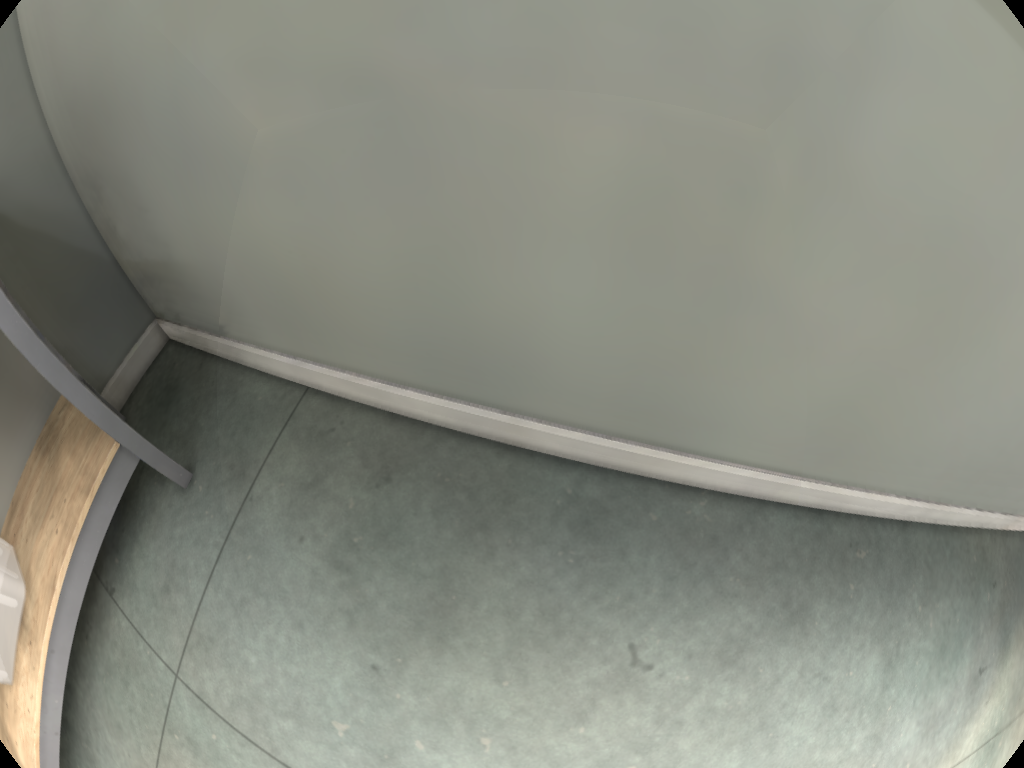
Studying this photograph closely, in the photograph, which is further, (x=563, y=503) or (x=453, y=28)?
(x=563, y=503)

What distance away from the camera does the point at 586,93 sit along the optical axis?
23.1 cm

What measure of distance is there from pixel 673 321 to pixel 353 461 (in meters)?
0.64

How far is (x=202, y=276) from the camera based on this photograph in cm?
59.8

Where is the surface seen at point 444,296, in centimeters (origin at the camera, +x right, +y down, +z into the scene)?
(-8.7, -11.3, 47.0)

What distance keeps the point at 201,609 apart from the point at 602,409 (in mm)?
904

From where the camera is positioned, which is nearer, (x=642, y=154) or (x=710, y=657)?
(x=642, y=154)

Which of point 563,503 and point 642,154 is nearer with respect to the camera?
point 642,154

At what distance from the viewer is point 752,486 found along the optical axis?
0.60m

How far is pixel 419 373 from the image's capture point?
0.64m

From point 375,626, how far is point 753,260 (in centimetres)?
74.6

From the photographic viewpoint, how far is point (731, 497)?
64.3 centimetres

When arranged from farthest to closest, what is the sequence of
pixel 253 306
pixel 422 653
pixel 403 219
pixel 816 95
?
pixel 253 306 → pixel 422 653 → pixel 403 219 → pixel 816 95

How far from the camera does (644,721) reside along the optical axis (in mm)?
414

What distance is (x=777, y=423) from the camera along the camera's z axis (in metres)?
0.47

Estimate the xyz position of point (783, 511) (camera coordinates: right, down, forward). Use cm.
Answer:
(56.9, 26.7, 61.3)

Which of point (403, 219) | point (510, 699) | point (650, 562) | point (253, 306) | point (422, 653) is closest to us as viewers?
point (403, 219)

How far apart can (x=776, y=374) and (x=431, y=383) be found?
0.55 meters

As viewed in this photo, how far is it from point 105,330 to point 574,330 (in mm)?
1409

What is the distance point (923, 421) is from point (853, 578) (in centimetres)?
40.8

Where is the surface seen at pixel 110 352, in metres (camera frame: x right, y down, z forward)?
(-1.318, -0.103, 0.721)

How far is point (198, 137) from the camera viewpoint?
0.32 m

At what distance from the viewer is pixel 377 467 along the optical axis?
70.3 cm
